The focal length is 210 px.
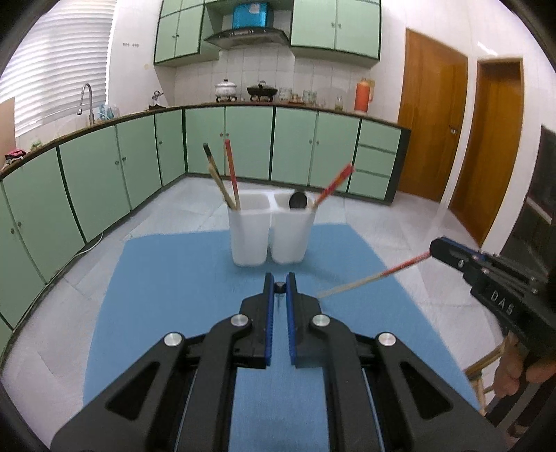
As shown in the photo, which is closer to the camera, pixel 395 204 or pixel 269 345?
pixel 269 345

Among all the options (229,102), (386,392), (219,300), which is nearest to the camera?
(386,392)

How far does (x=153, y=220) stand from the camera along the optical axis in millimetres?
1371

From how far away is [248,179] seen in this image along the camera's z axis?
6.613 feet

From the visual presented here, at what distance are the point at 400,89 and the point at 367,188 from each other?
123.4 cm

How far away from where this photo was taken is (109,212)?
1.153 meters

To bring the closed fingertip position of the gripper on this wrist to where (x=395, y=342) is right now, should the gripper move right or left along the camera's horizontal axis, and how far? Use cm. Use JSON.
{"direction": "right", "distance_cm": 4.1}

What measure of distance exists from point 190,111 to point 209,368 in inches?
87.12

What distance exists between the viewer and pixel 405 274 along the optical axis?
1.109m

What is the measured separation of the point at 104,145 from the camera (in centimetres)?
96.4

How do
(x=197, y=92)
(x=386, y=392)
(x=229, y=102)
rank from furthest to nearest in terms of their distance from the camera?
(x=197, y=92)
(x=229, y=102)
(x=386, y=392)

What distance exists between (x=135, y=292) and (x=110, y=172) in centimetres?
128.4

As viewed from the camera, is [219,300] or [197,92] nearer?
[219,300]

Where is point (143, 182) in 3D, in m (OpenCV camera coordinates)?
(-1.104, -0.370, 1.460)

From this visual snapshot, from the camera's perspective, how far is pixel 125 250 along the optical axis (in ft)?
1.275

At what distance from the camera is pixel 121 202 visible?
4.081 feet

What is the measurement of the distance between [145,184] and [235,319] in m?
1.819

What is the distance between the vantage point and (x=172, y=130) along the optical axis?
1686mm

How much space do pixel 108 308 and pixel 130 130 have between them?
1.469 meters

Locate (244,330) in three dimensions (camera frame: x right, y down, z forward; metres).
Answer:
(-0.013, 0.039, 0.074)

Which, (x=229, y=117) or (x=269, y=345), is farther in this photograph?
(x=229, y=117)

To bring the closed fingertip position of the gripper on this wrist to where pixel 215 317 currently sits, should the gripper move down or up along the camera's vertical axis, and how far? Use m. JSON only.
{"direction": "down", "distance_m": 0.101}

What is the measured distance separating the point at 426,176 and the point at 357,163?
45.92 inches

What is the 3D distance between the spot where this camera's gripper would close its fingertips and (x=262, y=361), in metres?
0.067

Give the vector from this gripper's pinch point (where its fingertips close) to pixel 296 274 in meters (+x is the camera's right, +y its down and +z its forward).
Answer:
(0.031, 0.050, 0.256)

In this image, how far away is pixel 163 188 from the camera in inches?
72.49

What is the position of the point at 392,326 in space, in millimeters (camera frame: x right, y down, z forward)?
(187, 163, 291)
